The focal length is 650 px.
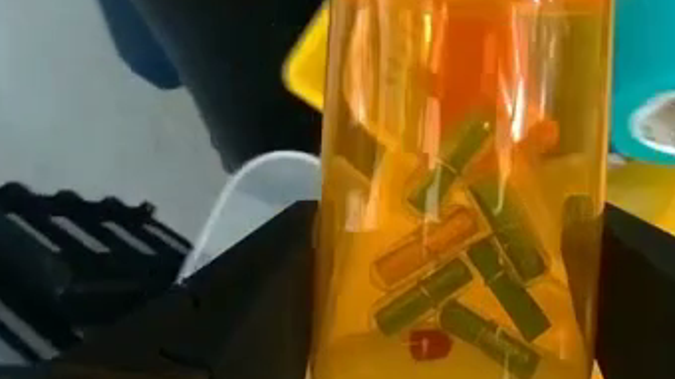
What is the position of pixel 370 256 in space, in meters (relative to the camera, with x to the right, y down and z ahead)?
(0.004, 0.009, 0.085)

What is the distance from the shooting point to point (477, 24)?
7.7 cm

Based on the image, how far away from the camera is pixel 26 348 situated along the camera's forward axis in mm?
332

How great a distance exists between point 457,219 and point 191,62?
0.499 m

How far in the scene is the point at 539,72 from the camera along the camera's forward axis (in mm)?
78

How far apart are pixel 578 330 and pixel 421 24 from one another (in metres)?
0.045

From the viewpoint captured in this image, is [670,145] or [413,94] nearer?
[413,94]

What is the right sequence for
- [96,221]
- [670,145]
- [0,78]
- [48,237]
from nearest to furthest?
[670,145] < [48,237] < [96,221] < [0,78]

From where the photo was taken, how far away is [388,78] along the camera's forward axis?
82 mm

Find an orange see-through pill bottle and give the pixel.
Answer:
(451, 129)

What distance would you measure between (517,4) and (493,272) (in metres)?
0.034

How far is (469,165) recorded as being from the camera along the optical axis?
0.261 feet

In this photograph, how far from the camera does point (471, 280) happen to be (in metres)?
0.081

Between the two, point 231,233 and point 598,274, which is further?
point 231,233

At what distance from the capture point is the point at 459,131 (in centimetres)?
7.9

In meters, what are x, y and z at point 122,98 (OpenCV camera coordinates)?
(-0.336, -0.145, 1.041)

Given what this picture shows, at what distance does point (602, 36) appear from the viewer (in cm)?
8.3
